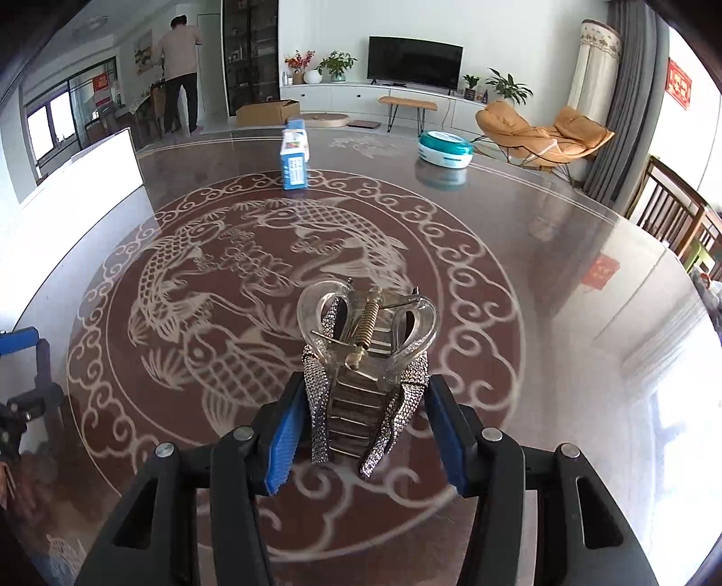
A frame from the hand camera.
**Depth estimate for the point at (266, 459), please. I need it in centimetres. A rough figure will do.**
6 centimetres.

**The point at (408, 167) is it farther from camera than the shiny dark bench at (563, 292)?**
Yes.

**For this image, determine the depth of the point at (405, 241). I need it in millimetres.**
203 millimetres.

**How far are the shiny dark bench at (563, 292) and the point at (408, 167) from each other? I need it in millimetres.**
224 millimetres.

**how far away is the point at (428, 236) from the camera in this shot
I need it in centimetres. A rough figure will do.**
21 centimetres.

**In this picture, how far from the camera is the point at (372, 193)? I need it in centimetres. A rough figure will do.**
25 centimetres.

